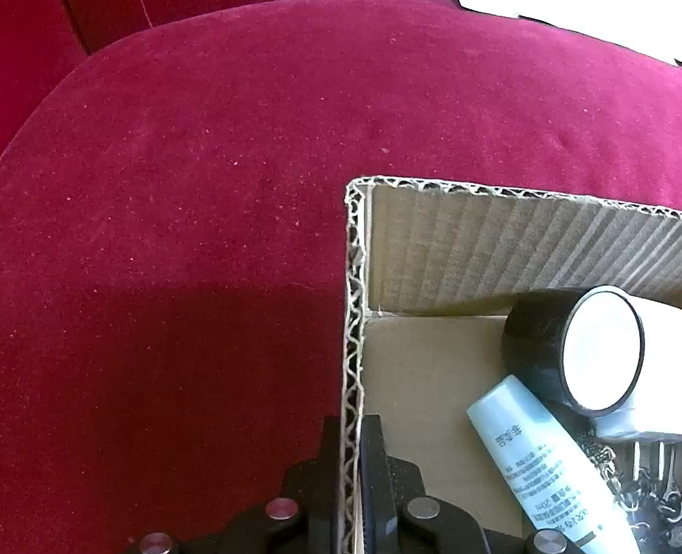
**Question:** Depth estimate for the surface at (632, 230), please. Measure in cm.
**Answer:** 9.4 centimetres.

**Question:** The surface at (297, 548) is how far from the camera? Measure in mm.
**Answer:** 63 millimetres.

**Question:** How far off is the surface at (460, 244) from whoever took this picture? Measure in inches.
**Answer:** 4.2 inches.

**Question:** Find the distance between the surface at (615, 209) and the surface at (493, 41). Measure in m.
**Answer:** 0.227 metres.

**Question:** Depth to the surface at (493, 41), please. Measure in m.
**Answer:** 0.247 metres.

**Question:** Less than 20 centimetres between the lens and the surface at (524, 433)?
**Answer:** Yes.

